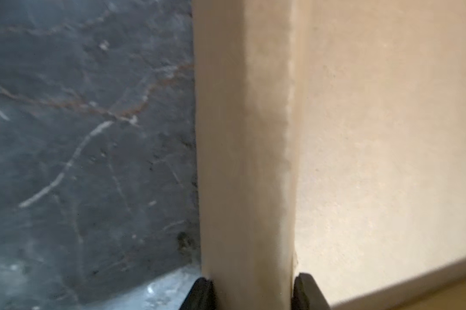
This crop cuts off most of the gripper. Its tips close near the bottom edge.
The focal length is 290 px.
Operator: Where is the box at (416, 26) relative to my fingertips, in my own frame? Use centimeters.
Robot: 7.2 centimeters right, 6.9 centimeters up, 6.8 centimeters forward.
